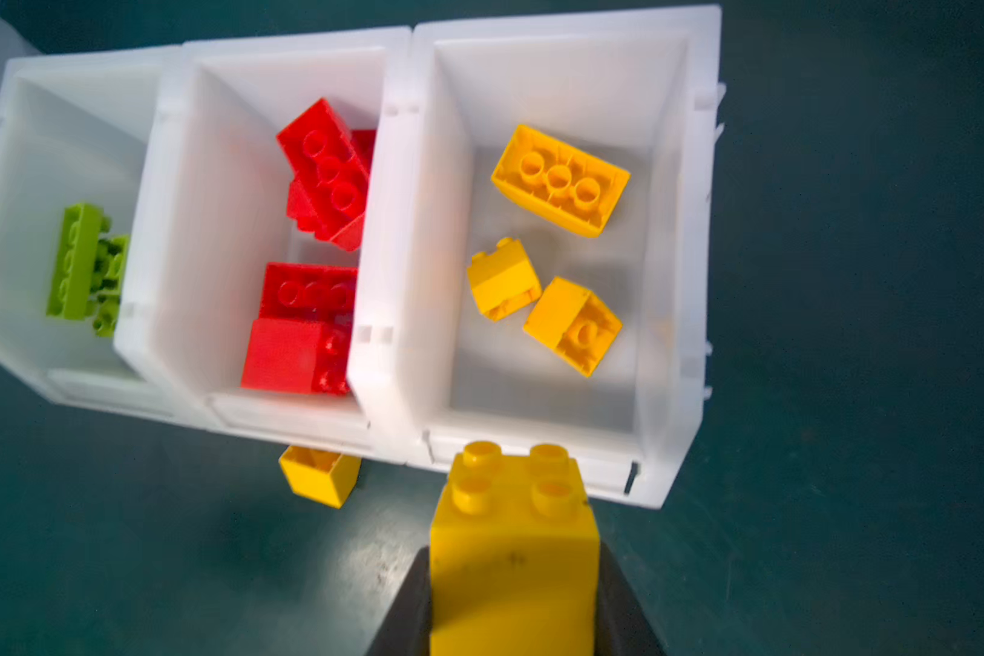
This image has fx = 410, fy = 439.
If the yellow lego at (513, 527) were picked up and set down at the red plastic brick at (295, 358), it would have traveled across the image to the left.
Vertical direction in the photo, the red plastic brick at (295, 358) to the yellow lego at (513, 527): down.
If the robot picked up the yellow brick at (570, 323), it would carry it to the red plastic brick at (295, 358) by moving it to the left in the frame.
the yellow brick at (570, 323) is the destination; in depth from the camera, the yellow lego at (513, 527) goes farther
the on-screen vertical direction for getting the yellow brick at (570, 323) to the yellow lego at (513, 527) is down
